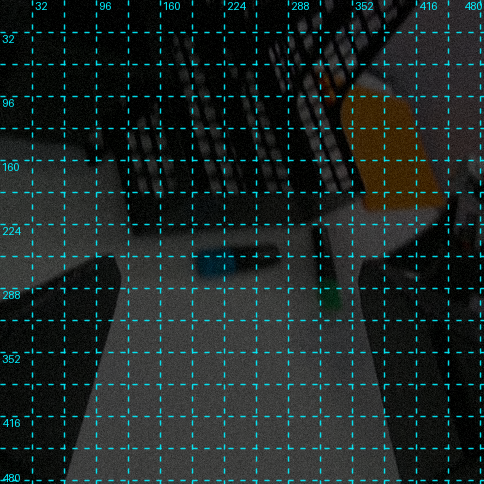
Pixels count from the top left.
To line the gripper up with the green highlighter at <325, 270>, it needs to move 8.8 centimetres right.
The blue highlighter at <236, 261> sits 27.5 centimetres from the gripper's fingertips.
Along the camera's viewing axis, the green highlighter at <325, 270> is 51.4 centimetres out.
